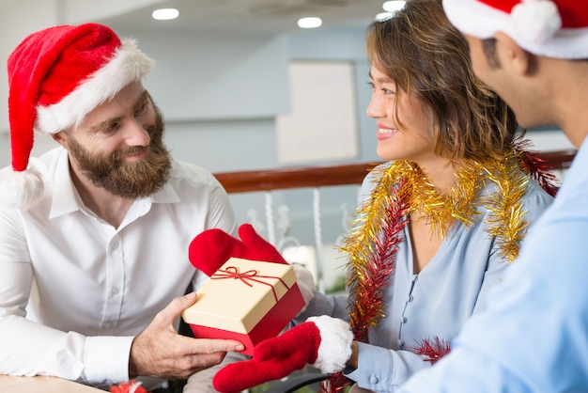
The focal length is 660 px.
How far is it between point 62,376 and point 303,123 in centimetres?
867

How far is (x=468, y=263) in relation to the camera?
127 centimetres

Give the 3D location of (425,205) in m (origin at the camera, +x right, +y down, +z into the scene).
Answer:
(0.27, 0.02, 1.33)

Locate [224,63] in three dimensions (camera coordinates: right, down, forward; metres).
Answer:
(-0.82, -1.56, 7.69)

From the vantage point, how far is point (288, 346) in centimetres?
100

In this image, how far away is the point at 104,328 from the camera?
5.26 feet

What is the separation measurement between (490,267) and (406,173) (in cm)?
29

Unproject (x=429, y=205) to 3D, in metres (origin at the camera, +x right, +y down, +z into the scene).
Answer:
(0.27, 0.02, 1.32)

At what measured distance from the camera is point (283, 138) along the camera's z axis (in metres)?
9.75

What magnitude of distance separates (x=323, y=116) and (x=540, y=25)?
9.30 m

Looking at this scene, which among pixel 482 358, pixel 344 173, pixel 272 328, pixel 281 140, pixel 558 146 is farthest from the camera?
pixel 281 140

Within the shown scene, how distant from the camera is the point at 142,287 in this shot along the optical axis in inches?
63.7

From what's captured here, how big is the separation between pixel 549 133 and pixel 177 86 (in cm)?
437

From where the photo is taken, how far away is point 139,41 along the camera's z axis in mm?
6934

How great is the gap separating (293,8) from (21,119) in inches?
203

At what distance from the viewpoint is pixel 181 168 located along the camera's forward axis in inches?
69.0

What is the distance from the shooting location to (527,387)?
579mm

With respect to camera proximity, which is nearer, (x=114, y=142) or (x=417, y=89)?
(x=417, y=89)

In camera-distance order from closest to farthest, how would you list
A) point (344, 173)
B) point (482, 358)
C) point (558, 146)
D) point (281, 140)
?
point (482, 358)
point (344, 173)
point (558, 146)
point (281, 140)

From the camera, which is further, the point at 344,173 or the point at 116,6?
the point at 116,6

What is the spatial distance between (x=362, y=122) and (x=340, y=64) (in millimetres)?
944

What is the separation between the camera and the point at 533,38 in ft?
2.24

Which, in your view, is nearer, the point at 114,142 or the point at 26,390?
the point at 26,390
